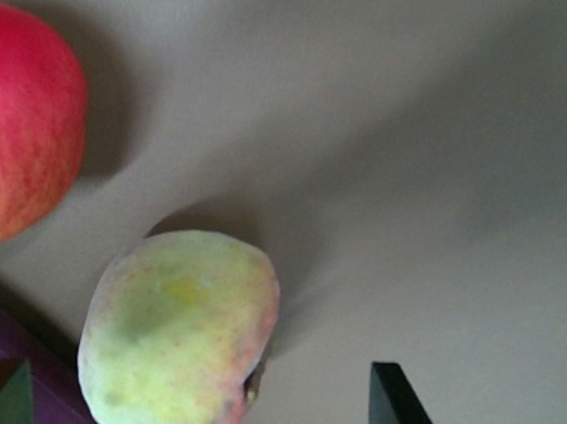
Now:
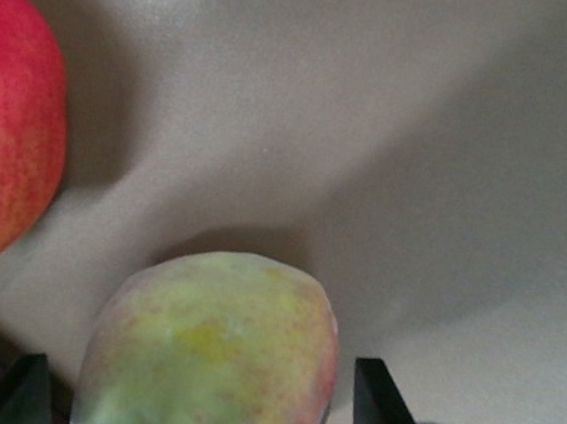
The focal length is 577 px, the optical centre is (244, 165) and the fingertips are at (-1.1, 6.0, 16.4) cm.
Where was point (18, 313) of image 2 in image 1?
[28, 274]
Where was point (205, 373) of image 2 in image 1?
[182, 312]
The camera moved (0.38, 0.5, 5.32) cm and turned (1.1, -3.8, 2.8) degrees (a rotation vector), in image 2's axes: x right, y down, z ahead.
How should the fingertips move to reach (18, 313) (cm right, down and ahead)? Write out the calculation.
Same point in image 1: (28, 274)
Lens distortion: small
Without the rotation = (28, 274) rotated by (-1.1, 3.8, -2.8) degrees = (76, 292)
Shift in x = 76 - 18 = 58 px
Pixels from centre = 76 - 244 = -168 px
Depth = (focal length * move right - pixels from centre * move ahead) / shift = (577 * 0.38 - (-168) * 5.32) / 58 = (219.26 - (-893.76)) / 58 = 1113.02 / 58 = 19.2 cm
Right of the camera = (x - centre x) * depth / focal length = (18 - 244) * 19.2 / 577 = -7.5 cm
Down from the camera = (y - centre y) * depth / focal length = (313 - 165) * 19.2 / 577 = 4.9 cm
Offset = (right, down, depth) - fingertips = (-7.5, 4.9, 19.2) - (-1.1, 6.0, 16.4) = (-6.4, -1.1, 2.8) cm
Between the fingers? no
